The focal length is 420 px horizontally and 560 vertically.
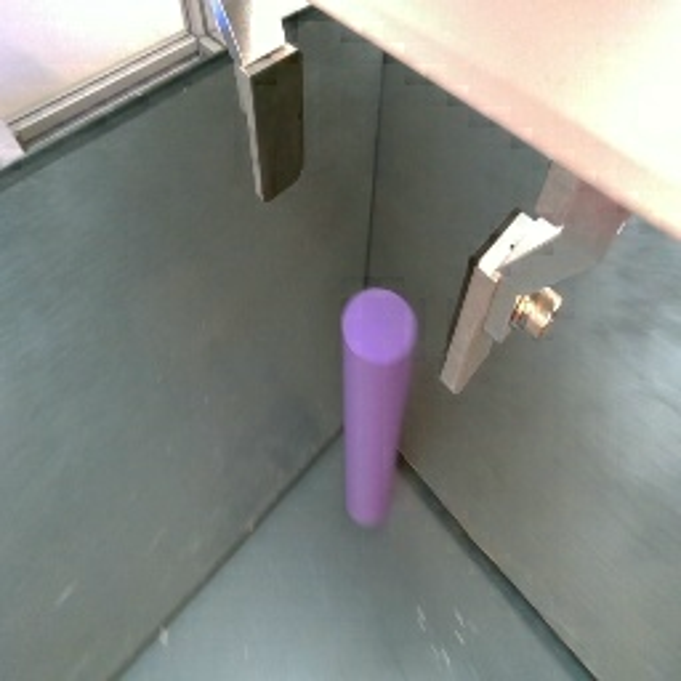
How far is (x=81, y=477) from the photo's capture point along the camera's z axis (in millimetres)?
237

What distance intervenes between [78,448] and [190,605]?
105mm

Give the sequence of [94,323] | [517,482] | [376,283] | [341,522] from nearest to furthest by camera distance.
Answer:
[94,323], [517,482], [341,522], [376,283]

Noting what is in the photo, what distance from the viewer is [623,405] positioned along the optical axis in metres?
0.236

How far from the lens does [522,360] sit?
26.5 centimetres

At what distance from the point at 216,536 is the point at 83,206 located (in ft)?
0.567

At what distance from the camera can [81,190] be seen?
0.232m

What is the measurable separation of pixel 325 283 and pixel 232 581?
16.9 cm

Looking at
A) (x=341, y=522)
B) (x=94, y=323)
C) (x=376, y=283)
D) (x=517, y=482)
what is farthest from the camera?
(x=376, y=283)

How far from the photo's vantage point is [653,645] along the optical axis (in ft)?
0.740

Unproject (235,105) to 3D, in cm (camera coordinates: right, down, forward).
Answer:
(-6.3, -11.7, 27.1)

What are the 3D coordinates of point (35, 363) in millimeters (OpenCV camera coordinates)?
(-162, 8, 225)

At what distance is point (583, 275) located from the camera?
249 millimetres

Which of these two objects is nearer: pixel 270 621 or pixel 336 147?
pixel 270 621

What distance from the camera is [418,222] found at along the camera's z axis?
305mm

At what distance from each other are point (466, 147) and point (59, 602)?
33.2cm

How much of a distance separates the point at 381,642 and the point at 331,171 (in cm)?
24.3

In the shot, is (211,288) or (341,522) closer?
(211,288)

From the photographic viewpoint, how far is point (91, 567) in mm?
241

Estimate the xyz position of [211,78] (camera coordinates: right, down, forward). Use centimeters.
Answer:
(-7.7, -12.7, 26.3)

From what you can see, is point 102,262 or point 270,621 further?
point 270,621

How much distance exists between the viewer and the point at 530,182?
267mm

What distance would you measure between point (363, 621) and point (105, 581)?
158 mm
